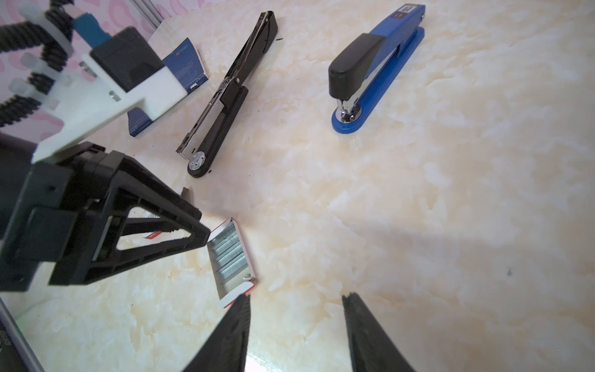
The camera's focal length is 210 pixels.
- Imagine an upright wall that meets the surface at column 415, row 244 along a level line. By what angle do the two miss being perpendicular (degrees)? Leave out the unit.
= 0
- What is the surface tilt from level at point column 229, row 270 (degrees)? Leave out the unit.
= 2
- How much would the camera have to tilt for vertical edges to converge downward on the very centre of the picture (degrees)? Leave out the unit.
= 32
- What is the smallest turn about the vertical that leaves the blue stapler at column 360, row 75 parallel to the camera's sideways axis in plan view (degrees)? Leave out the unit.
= 45
